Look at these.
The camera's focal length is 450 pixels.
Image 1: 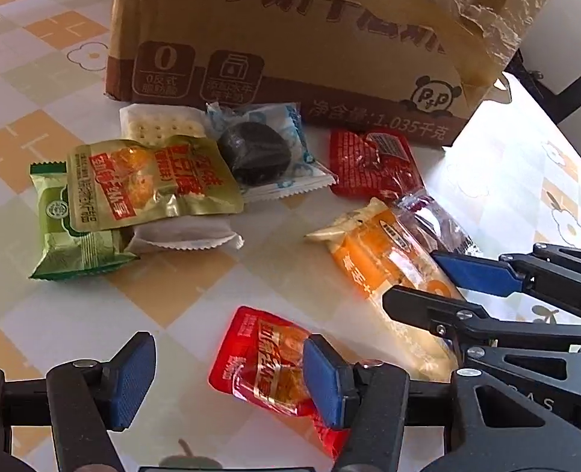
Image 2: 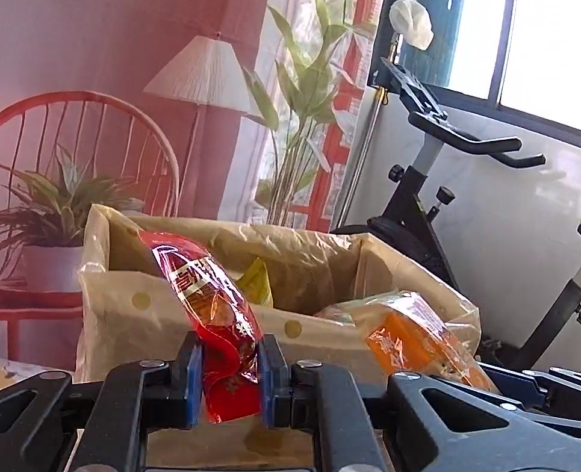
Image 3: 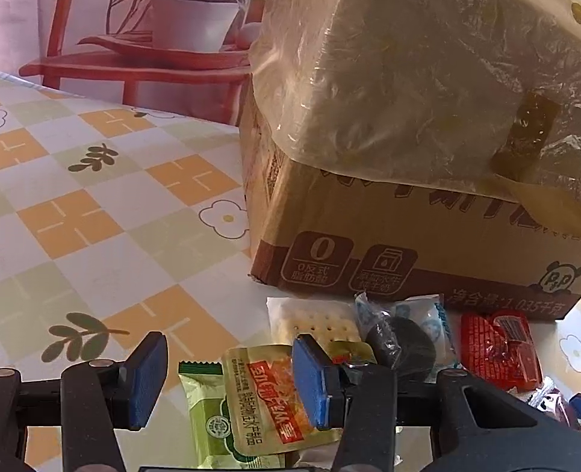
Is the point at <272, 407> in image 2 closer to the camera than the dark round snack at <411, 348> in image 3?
Yep.
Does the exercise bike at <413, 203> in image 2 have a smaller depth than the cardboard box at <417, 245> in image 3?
Nope.
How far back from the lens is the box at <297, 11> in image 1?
24.6 centimetres.
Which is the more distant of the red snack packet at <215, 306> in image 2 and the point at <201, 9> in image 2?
The point at <201, 9> in image 2.
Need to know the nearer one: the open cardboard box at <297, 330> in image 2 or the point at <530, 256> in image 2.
The open cardboard box at <297, 330> in image 2.
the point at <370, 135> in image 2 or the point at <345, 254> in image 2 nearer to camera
The point at <345, 254> in image 2.
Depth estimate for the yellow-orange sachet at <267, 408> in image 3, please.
19.9 centimetres.
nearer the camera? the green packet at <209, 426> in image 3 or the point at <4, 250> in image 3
The green packet at <209, 426> in image 3.
